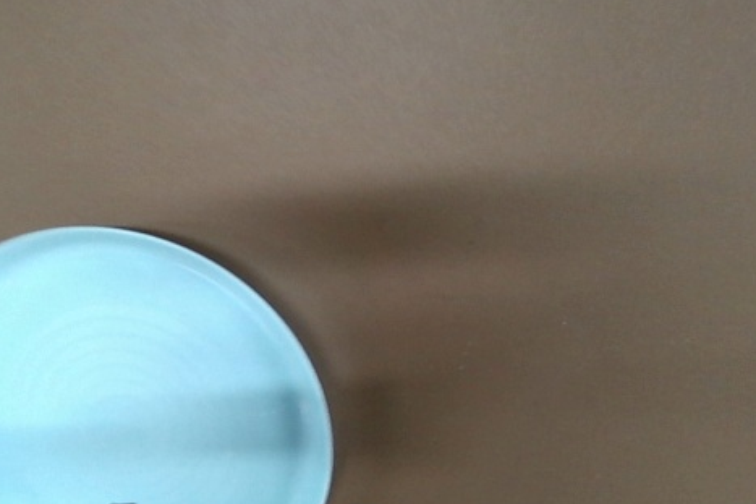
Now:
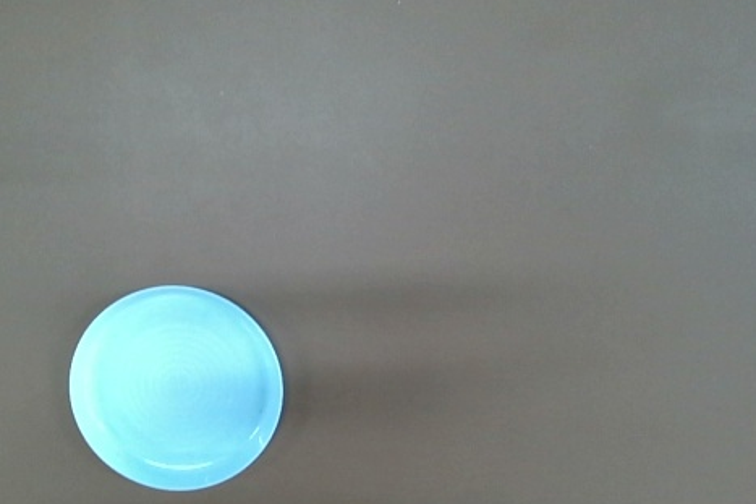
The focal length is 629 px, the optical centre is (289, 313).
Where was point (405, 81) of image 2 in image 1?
out of view
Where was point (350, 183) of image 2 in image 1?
out of view
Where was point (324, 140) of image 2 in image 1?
out of view
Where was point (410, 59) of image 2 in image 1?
out of view
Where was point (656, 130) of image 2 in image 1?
out of view
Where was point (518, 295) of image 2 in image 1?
out of view
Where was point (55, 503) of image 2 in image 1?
out of view
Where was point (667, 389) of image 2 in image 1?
out of view
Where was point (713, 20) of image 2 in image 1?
out of view
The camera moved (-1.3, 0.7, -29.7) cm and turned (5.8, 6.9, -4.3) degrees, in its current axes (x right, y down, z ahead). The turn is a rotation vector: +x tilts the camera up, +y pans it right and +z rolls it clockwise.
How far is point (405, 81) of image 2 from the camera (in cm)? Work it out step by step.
In image 1: out of view, so can't triangulate
Depth ≈ 51.4 cm
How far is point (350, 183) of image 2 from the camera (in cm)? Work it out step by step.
In image 1: out of view, so can't triangulate
Depth ≈ 52.9 cm
